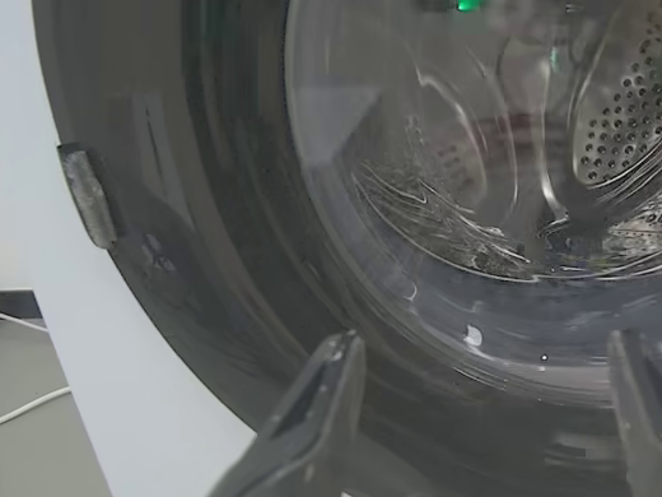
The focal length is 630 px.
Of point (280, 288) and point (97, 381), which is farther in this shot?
point (97, 381)

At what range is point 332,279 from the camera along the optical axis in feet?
1.178

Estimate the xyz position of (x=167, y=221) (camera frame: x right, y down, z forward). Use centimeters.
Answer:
(-7.5, -1.2, 33.0)

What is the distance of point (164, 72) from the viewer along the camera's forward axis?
308 millimetres

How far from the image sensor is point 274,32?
31.5 cm

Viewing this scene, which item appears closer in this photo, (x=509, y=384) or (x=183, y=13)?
(x=183, y=13)

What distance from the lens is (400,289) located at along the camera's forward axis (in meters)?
0.382

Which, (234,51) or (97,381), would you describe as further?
(97,381)

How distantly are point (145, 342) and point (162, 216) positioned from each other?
103 mm

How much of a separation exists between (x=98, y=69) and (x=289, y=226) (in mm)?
107

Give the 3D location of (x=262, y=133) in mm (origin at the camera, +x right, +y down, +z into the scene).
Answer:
(-31, -56, 332)

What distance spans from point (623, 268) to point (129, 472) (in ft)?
1.177

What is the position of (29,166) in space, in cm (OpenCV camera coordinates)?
(-14.4, -3.9, 35.7)

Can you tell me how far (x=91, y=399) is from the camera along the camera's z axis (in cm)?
42.6

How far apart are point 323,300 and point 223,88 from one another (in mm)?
117

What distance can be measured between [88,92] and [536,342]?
0.880 ft

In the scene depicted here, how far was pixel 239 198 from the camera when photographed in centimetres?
33.6

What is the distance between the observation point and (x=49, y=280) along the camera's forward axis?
388 mm

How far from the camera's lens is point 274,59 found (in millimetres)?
320

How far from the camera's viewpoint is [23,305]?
3.735ft
